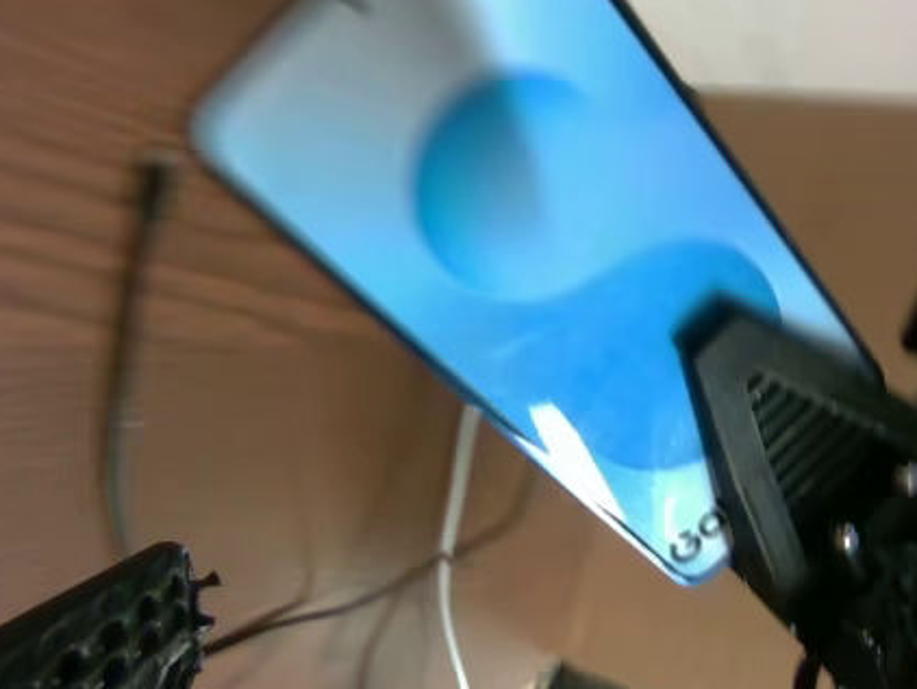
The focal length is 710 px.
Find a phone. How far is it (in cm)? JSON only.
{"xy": [455, 127], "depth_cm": 12.9}
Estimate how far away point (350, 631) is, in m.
0.49
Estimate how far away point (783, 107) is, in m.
0.88
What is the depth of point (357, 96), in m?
0.12
